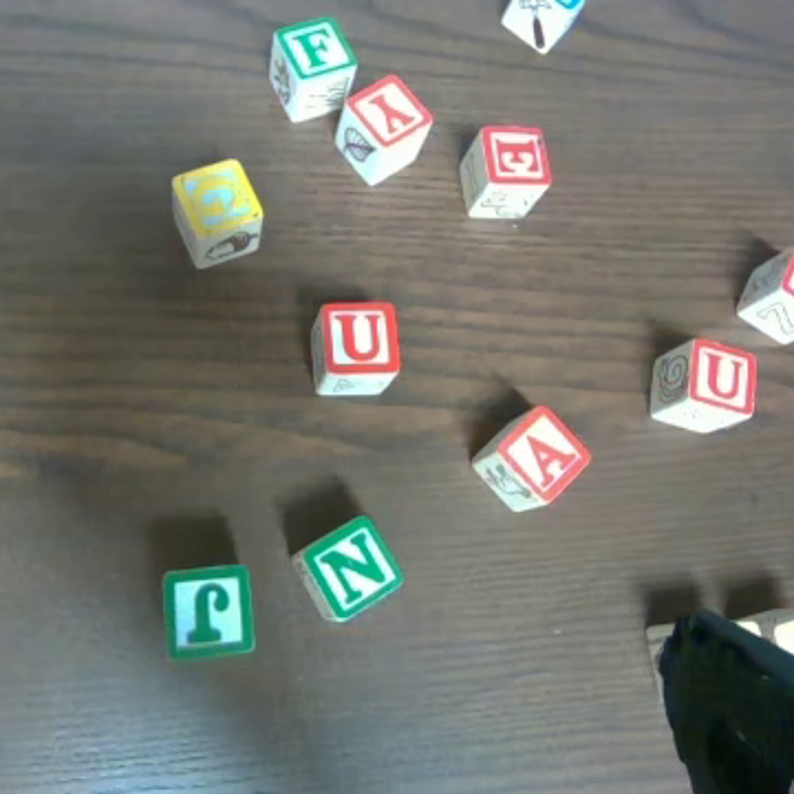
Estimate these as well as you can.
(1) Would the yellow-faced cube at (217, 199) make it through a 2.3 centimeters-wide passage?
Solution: No
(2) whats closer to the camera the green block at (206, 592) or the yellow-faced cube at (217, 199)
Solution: green block
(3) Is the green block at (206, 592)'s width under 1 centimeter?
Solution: No
